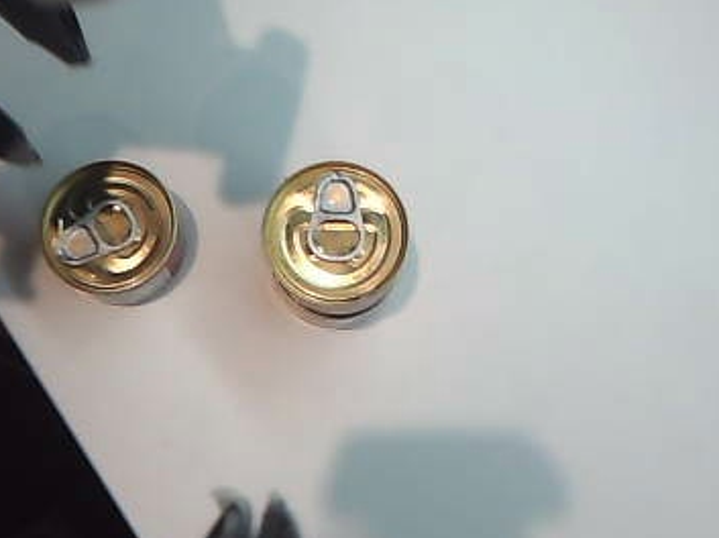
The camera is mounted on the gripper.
the can at (333, 221) physical width:
5.4 cm.
camera depth of the can at (333, 221):
33.8 cm.
